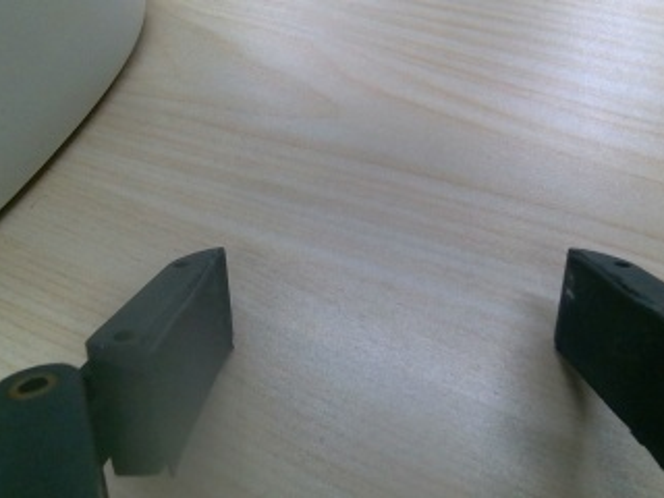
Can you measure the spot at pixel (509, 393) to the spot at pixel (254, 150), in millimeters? About 110 millimeters apart.
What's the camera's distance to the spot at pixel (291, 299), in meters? The camera is 0.130 meters from the spot at pixel (291, 299).
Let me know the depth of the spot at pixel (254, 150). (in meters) Depth: 0.156 meters.
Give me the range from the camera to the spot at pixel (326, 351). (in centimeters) Estimated at 12.2 centimeters.
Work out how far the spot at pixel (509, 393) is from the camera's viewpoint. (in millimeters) Estimated at 113 millimeters.
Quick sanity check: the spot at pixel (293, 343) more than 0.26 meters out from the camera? No.
